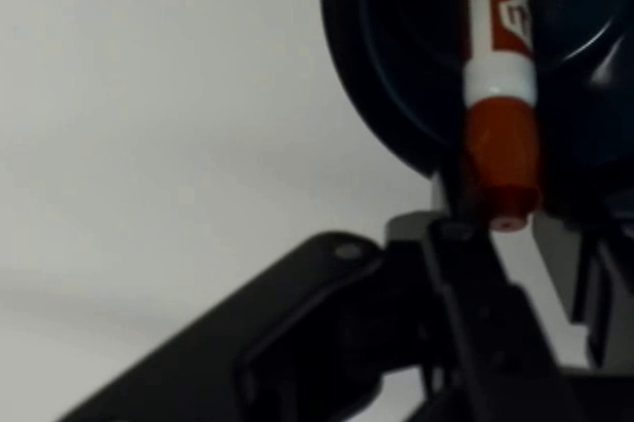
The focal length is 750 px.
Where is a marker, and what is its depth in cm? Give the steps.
Location: (502, 146)
Edge pixels: (465, 36), (530, 33)
Apparent span = √((530 - 465)² + (36 - 33)²) = 65 px
Actual span ≈ 1.5 cm
Distance = focal length · actual span / apparent span = 750 · 1.5 / 65 = 17.3 cm
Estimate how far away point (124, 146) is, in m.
0.28
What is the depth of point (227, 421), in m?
0.09
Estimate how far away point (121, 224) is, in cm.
28.5
